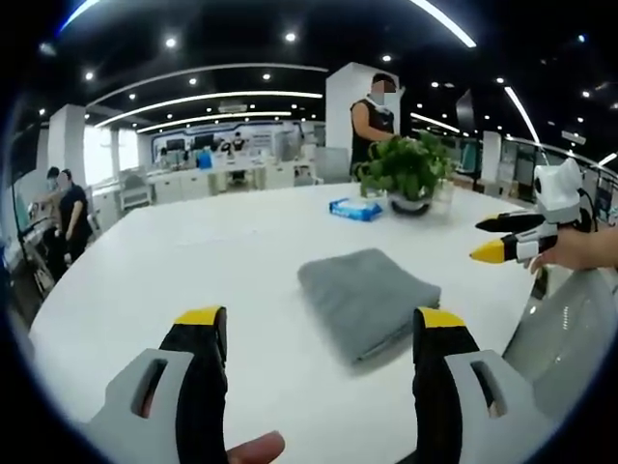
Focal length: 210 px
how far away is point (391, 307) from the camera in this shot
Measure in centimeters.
25.6 centimeters
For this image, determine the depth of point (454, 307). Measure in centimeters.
27.0 centimeters
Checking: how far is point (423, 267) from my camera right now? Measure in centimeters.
39.9 centimeters
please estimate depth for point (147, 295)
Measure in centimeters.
27.9 centimeters
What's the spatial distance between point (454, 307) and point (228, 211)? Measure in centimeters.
82.1 centimeters
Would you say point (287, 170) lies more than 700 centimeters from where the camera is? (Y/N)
N
